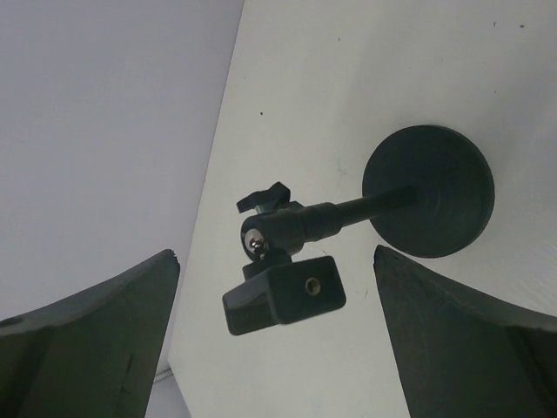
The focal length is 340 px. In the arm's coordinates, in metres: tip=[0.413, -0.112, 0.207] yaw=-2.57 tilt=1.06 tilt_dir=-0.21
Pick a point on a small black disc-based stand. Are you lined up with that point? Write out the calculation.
Small black disc-based stand: at (433, 160)
Going straight down, the gripper lands at: (461, 205)
Gap right in the picture ≈ -0.023 m
Gap up in the picture ≈ 0.031 m
Picture right, in the arm's axes = (cos(yaw), sin(yaw)) = (cos(-2.57), sin(-2.57)) = (-0.841, -0.541)
Picture up, in the arm's axes = (-sin(yaw), cos(yaw)) = (0.541, -0.841)
Move = gap right · picture right + gap up · picture up = -0.023 · (-0.841, -0.541) + 0.031 · (0.541, -0.841) = (0.036, -0.014) m
New position = tip + move = (0.413, -0.112) + (0.036, -0.014) = (0.449, -0.126) m
Distance to move = √(0.036² + (-0.014)²) = 0.039 m
Lined up (within 0.02 m)? 0.039 ≥ 0.02, so no
